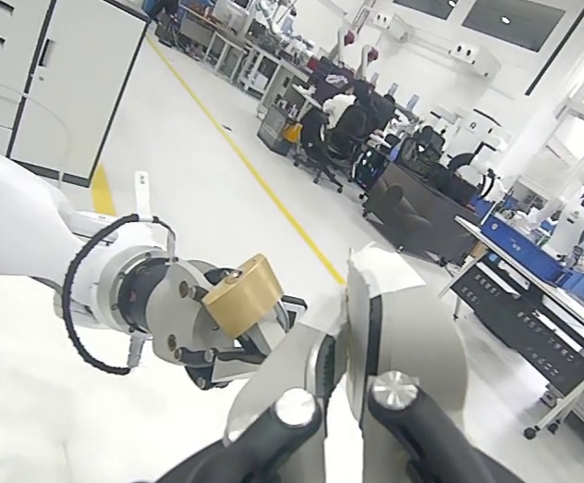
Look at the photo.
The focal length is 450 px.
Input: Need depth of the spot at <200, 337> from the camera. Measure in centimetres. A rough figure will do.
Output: 31cm.
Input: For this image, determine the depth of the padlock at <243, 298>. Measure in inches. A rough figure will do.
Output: 12in.
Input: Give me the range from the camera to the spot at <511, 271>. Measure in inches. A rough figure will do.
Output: 108in.
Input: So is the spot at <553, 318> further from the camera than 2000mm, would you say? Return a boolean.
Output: True
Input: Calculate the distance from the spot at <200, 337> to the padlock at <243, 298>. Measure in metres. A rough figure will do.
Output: 0.04m.
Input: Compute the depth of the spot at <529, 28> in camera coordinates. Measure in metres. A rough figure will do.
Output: 6.27m.
